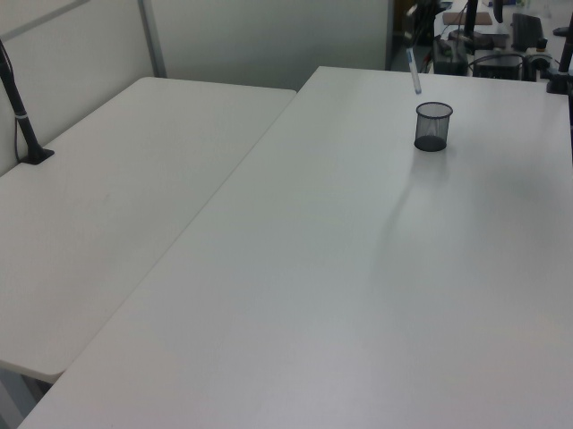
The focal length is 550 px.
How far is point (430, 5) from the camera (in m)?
1.250
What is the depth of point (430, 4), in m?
1.247
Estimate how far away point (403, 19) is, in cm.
123.9
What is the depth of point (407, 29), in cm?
126.6
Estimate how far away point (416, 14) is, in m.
1.238
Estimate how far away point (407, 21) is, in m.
1.234
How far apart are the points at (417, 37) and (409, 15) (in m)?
0.102
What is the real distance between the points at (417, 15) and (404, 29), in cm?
4.5
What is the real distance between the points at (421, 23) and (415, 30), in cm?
2.1
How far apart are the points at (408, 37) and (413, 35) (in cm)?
1.2
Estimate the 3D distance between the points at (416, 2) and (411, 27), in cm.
5.4
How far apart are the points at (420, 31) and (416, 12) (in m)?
0.081
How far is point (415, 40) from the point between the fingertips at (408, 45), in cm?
1.9
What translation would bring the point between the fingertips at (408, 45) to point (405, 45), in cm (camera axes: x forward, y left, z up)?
-1.7, 1.2, -0.5
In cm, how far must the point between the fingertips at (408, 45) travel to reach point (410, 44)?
2.2
